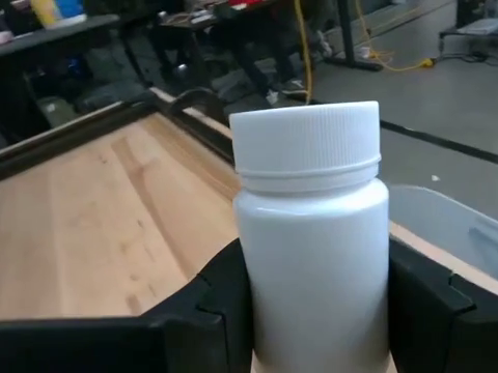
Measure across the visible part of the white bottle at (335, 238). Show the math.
True size ≈ 3.5 cm
Edge pixels: (243, 245), (388, 235)
Size in the image = √((388 − 243)² + (245 − 235)²) = 145 px
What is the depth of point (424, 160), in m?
1.669
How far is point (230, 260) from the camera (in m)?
0.083
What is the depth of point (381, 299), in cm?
8.2
